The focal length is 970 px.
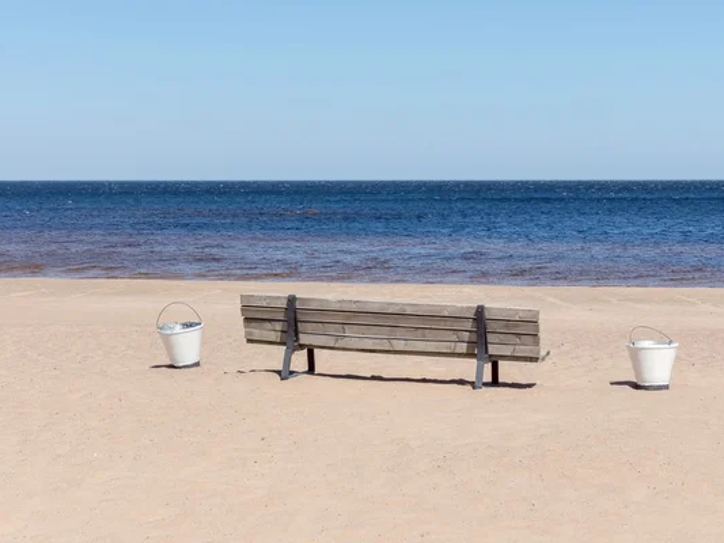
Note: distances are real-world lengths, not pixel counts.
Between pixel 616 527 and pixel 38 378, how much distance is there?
241 inches

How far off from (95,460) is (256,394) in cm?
218

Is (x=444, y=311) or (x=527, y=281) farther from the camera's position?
(x=527, y=281)

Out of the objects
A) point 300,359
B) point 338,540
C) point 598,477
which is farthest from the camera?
point 300,359

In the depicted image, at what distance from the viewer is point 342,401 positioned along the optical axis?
8303mm

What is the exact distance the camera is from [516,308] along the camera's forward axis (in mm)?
8388

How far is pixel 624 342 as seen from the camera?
39.3ft

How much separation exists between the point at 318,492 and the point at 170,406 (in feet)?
8.36

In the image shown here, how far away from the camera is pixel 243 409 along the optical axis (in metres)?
7.99

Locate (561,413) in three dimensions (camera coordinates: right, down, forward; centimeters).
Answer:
(159, 113, 779)

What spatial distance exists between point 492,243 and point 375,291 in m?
19.0

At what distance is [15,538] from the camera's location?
524 centimetres

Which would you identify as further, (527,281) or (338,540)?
(527,281)

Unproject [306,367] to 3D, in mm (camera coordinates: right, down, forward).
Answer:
(-583, 1002, 10196)

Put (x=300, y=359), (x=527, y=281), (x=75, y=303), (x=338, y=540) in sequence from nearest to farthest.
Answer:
(x=338, y=540) < (x=300, y=359) < (x=75, y=303) < (x=527, y=281)

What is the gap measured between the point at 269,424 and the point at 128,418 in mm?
1160

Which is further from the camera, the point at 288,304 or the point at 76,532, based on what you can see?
the point at 288,304

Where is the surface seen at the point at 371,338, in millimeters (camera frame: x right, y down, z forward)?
(85, 601, 8713)

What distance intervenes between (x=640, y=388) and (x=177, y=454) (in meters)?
4.28

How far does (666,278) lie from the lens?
951 inches

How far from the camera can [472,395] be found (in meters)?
8.49

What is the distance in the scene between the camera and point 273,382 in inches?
358

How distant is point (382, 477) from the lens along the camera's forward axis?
20.3 ft
